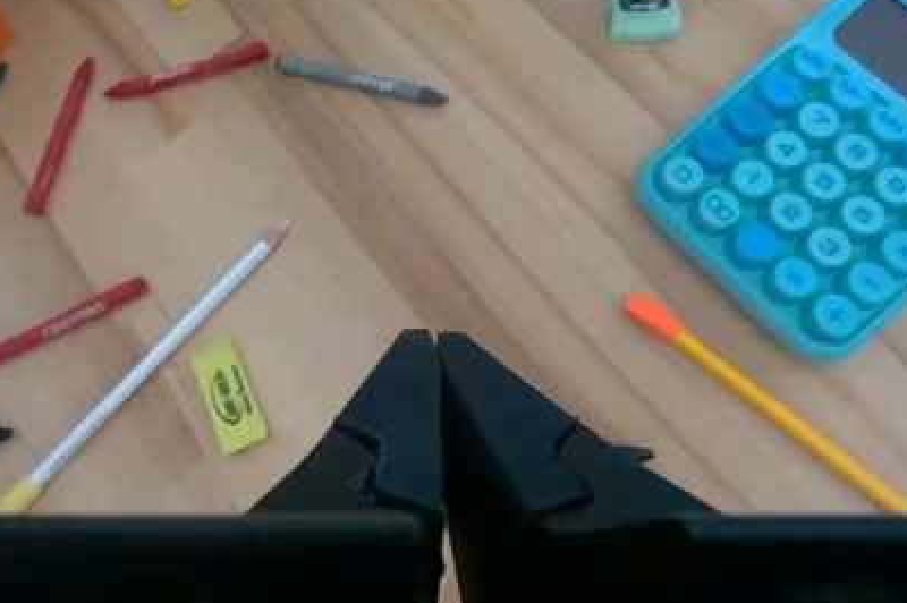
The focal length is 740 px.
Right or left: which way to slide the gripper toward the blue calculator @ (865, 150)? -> Right, I think.
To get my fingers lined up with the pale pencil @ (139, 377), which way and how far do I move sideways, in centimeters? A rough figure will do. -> I'd say 11 centimeters left.
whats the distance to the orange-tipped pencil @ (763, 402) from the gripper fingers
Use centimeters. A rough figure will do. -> Around 24 centimeters, I'd say.
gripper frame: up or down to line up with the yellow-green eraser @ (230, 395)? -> To aim directly at the yellow-green eraser @ (230, 395), the end effector must shift, in its own frame, down.
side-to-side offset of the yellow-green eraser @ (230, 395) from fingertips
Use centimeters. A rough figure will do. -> My estimate is 7 centimeters left.
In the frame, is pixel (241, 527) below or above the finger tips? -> In the frame, pixel (241, 527) is below the finger tips.
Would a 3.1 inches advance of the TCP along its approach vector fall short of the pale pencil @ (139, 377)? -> yes
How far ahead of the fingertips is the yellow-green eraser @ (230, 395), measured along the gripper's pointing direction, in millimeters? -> That'd be 182 millimeters.
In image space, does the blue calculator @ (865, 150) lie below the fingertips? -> No.
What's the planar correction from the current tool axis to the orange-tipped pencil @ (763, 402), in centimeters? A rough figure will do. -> The gripper should go 15 centimeters right and 11 centimeters down.
